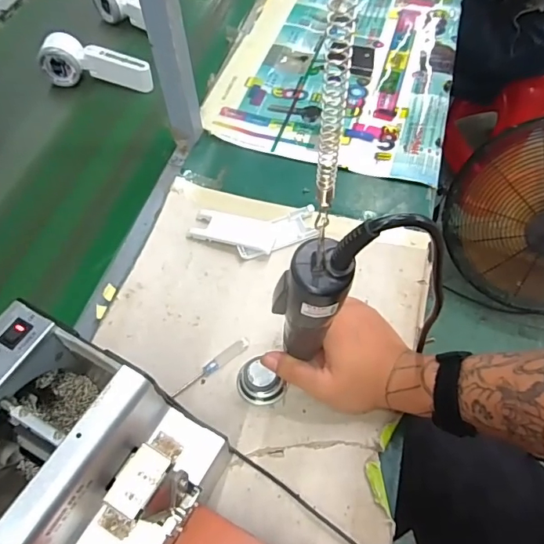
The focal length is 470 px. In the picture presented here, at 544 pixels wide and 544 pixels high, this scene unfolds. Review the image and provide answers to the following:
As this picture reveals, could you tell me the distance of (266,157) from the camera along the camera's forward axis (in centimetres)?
63.7

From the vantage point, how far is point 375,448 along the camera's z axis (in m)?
0.42

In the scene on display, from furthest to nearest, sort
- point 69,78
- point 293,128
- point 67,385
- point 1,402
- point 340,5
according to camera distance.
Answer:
point 340,5 → point 69,78 → point 293,128 → point 67,385 → point 1,402

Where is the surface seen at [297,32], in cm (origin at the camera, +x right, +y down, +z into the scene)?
(4.5, -40.6, 80.4)

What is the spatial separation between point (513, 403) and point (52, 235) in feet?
1.74

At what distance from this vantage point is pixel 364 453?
16.65 inches

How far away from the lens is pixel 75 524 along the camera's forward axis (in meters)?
0.32

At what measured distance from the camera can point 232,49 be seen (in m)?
0.79

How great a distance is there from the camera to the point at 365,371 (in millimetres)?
409

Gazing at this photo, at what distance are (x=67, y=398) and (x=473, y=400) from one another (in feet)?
1.07

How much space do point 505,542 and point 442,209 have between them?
0.94 m

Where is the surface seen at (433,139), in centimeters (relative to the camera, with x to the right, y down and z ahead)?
(22.4, -18.4, 64.4)

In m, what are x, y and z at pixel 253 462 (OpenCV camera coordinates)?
(-0.016, 0.173, 0.422)

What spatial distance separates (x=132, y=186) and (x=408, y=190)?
14.40 inches

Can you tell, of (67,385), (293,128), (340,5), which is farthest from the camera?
(340,5)

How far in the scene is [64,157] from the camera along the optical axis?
26.05 inches

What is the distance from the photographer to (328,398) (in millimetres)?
408

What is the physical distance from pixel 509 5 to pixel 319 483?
1.16m

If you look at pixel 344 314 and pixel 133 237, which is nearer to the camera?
pixel 344 314

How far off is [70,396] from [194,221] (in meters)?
0.26

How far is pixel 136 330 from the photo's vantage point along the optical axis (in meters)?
0.50

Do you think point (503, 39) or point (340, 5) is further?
point (503, 39)

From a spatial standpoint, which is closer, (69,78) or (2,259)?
(2,259)
